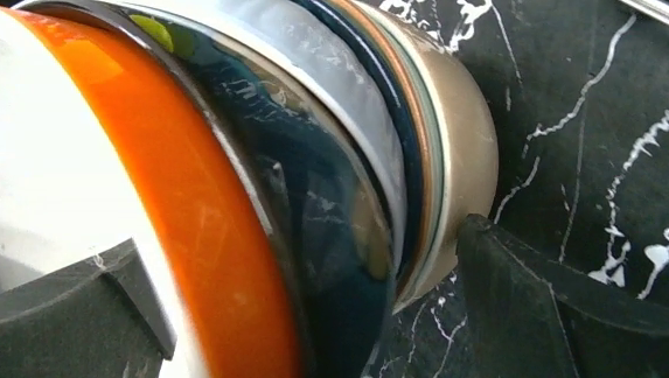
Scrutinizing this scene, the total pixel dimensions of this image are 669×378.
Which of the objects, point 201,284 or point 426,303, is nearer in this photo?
point 201,284

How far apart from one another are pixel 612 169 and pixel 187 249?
0.479 feet

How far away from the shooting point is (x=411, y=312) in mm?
244

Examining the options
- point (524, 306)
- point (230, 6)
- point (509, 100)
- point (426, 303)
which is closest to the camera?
point (524, 306)

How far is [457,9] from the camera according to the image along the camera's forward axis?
0.206m

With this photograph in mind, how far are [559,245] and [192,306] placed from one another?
145 millimetres

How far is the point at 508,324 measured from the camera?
4.01 inches

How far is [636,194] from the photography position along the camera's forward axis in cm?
16.6

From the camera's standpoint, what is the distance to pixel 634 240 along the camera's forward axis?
0.169 metres

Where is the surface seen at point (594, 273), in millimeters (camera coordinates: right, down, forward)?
(94, 30, 179)

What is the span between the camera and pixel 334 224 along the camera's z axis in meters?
0.107

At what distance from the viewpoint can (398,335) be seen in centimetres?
25.3

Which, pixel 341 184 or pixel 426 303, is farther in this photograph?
pixel 426 303

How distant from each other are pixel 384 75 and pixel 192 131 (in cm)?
5.6

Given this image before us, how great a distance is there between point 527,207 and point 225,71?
0.448ft

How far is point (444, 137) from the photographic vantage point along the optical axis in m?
0.143

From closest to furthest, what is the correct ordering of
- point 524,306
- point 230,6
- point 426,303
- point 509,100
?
point 524,306
point 230,6
point 509,100
point 426,303

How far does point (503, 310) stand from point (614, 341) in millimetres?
44

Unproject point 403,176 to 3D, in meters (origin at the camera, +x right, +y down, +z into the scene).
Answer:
(0.018, -0.003, 0.131)

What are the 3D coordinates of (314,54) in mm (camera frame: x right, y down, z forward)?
(-5, -32, 118)

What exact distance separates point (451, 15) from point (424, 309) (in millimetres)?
133

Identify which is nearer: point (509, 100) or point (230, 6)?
point (230, 6)

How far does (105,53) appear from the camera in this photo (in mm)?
100
